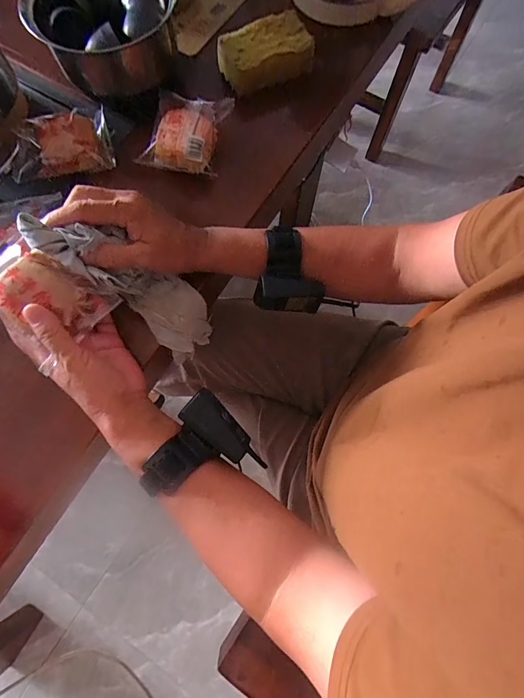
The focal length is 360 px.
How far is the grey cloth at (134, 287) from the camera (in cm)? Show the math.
Endpoints: (26, 214), (203, 345)
Actual size ~ 22.3 cm
Size in pixels = sqrt((203 - 26)**2 + (345 - 214)**2) = 220 px
Depth = focal length * actual size / size in pixels = 360 * 22.3 / 220 = 36.5 cm
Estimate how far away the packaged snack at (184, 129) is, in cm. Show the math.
Endpoints: (199, 99), (178, 172)
Actual size ~ 8.9 cm
Size in pixels = sqrt((199 - 178)**2 + (172 - 99)**2) = 76 px
Depth = focal length * actual size / size in pixels = 360 * 8.9 / 76 = 42.2 cm
